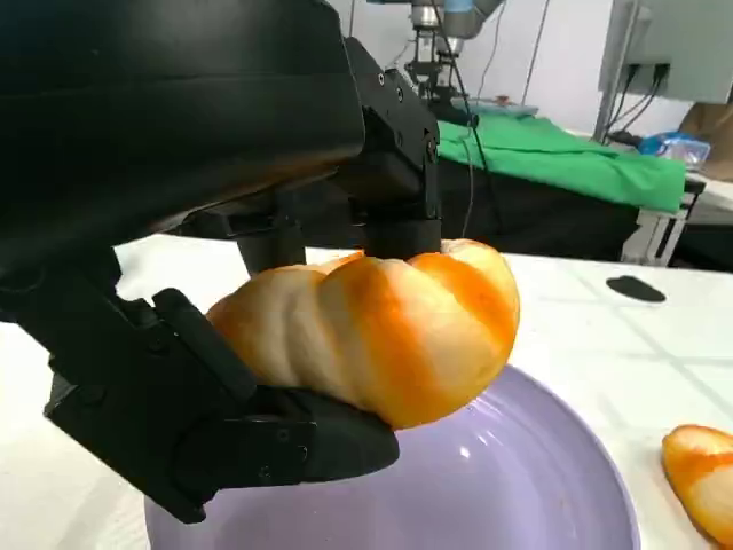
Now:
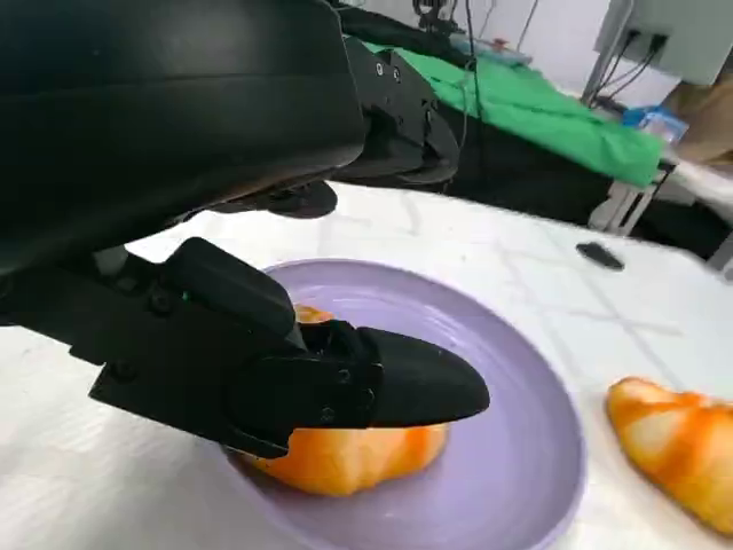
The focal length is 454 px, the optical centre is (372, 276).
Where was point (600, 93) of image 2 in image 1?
[612, 129]
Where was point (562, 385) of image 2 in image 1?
[599, 445]
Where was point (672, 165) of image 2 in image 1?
[701, 186]
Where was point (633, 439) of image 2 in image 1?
[700, 501]
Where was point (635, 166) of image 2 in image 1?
[658, 192]
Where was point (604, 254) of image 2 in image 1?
[641, 288]
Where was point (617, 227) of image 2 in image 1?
[654, 258]
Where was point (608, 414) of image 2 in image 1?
[666, 472]
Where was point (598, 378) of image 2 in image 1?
[648, 430]
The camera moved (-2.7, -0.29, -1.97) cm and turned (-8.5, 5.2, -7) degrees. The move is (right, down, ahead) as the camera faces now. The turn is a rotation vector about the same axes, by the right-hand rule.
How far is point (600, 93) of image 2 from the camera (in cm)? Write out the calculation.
Same point in image 1: (612, 129)
Lens distortion: small
Corrected for the turn = (612, 129) rotated by (8.5, -5.2, 7) degrees = (593, 88)
Disparity in x = 593 - 600 = -7 px, too small to triangulate
Estimated depth ~ 124.0 cm
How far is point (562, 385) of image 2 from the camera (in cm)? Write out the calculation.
Same point in image 1: (599, 445)
Lens distortion: small
Corrected for the turn = (599, 445) rotated by (8.5, -5.2, 7) degrees = (525, 389)
Disparity in x = 525 - 562 = -37 px
Pixels from centre = 525 - 372 = 153 px
Depth = (focal length * move right - pixels from centre * move ahead) / disparity = (454 * (-2.7) - 153 * (-1.97)) / (-37) = (-1225.8 - (-301.41)) / (-37) = -924.39 / (-37) = 25.0 cm
